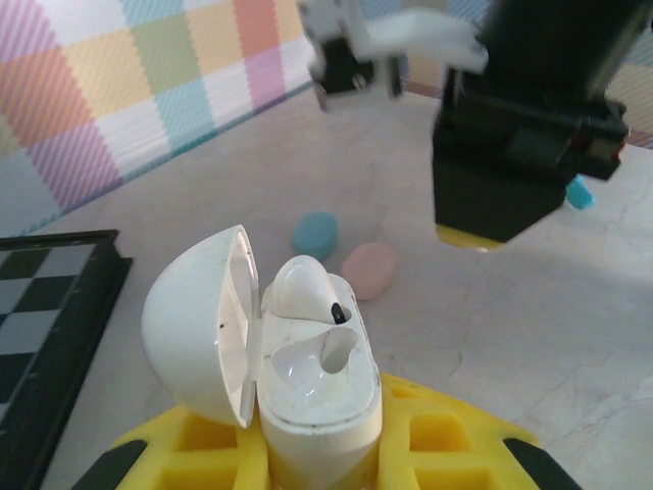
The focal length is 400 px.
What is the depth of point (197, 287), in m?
0.063
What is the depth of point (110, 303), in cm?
37.0
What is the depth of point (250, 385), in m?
0.064
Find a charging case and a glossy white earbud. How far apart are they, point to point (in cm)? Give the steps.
Charging case: at (225, 354), depth ~ 6.0 cm
Glossy white earbud: at (302, 295), depth ~ 8.0 cm
Difference in the image plane ~ 1.3 cm
Depth difference = 8.0 - 6.0 = 2.0 cm
Distance = sqrt(difference in the image plane**2 + depth difference**2) = sqrt(1.3**2 + 2.0**2) = 2.4 cm
